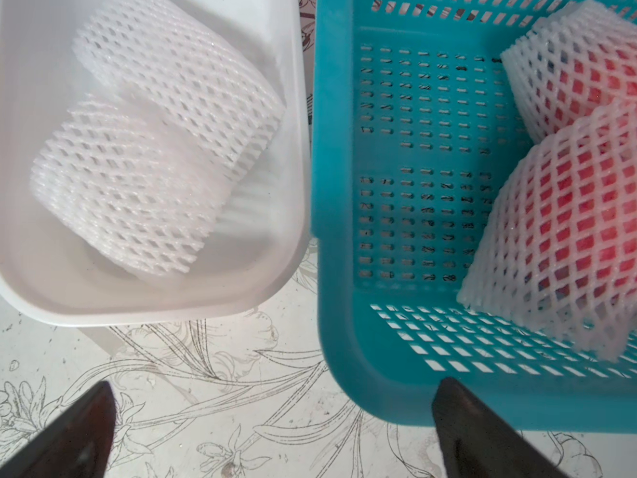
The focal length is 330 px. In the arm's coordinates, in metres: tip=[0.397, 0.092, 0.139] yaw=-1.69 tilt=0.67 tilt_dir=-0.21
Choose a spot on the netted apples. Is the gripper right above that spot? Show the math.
Netted apples: at (579, 212)
Where the gripper would land: (263, 336)
Gap right in the picture ≈ 0.159 m
Gap up in the picture ≈ 0.067 m
Picture right, in the arm's axes = (cos(yaw), sin(yaw)) = (cos(-1.69), sin(-1.69)) = (-0.119, -0.993)
Picture up, in the arm's axes = (-sin(yaw), cos(yaw)) = (0.993, -0.119)
Move = gap right × picture right + gap up × picture up = 0.159 × (-0.119, -0.993) + 0.067 × (0.993, -0.119) = (0.048, -0.166) m
Target = tip + move = (0.397, 0.092) + (0.048, -0.166) = (0.445, -0.074) m
Length of the move = √(0.048² + (-0.166)²) = 0.173 m
Lined up (within 0.02 m)? 0.173 ≥ 0.02, so no
